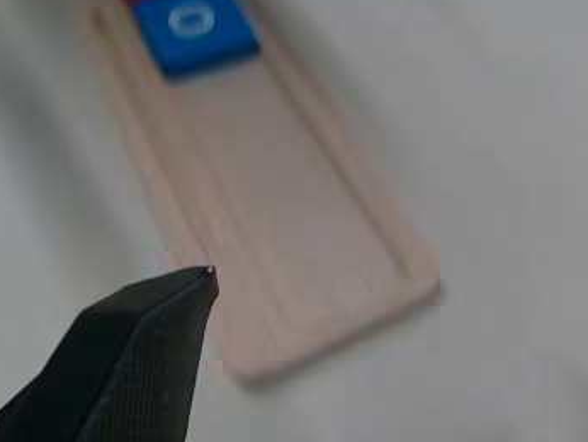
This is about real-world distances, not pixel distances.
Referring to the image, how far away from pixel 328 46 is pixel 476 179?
71 millimetres

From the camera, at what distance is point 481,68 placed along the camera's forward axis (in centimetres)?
23.0

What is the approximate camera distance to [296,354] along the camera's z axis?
0.174 metres

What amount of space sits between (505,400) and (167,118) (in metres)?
0.129

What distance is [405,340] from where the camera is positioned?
177 mm

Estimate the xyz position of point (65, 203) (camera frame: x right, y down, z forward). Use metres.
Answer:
(-0.064, -0.005, 0.199)

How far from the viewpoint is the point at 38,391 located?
69mm

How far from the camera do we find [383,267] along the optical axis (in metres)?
0.188

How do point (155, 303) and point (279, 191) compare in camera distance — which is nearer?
point (155, 303)

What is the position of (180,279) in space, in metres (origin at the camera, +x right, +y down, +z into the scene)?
(-0.016, 0.008, 0.097)

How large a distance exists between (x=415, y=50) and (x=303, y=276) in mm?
99

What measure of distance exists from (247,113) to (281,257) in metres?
0.053

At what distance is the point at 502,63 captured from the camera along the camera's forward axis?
9.12 inches

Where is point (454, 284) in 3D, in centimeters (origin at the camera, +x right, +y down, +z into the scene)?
(4.6, 1.8, 18.7)

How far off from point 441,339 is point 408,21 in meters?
0.123

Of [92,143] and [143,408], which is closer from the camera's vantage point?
[143,408]

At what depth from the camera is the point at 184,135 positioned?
20.8 centimetres

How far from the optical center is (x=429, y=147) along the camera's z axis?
0.696ft

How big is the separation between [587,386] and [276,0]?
0.549 feet

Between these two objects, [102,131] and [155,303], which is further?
[102,131]

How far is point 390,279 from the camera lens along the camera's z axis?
18.6 centimetres
